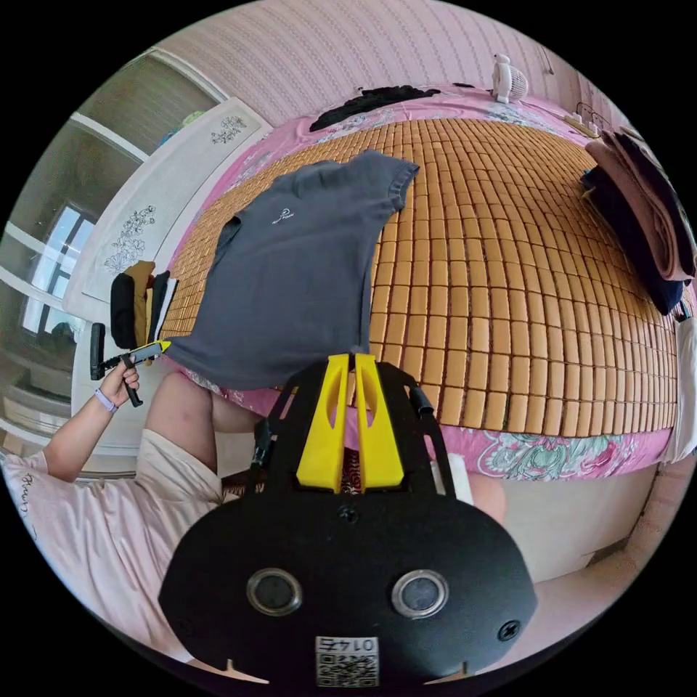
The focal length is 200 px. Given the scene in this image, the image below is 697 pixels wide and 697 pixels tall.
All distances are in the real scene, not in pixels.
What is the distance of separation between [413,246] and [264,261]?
29.8cm

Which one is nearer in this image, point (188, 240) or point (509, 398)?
point (509, 398)

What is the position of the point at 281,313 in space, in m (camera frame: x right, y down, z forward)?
(-0.113, -0.069, 0.323)

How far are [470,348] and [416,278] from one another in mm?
116

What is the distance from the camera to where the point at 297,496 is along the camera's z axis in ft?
0.155

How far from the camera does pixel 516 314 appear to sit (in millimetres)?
189

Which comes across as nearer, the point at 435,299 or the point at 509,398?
the point at 509,398

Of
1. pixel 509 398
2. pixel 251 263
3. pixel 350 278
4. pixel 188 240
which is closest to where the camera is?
pixel 509 398

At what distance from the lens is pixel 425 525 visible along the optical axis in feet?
0.130

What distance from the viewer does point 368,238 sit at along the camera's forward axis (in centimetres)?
29.3

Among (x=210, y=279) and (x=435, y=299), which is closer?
(x=435, y=299)

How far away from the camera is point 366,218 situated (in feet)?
1.016

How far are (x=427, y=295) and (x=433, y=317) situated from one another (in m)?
0.033

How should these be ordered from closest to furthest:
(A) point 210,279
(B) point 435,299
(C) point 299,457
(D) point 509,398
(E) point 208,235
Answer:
(C) point 299,457, (D) point 509,398, (B) point 435,299, (A) point 210,279, (E) point 208,235

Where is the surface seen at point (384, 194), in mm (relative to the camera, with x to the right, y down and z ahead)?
(68, -306, 314)

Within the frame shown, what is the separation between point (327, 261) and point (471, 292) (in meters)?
0.223

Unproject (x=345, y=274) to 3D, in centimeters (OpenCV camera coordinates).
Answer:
(-0.6, -12.2, 29.4)

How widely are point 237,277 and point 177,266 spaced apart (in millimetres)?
723

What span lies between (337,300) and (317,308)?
0.034 metres

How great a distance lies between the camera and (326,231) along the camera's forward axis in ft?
1.098

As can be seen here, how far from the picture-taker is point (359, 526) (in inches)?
1.61

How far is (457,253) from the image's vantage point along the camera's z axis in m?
0.236

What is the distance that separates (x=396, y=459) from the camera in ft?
0.205
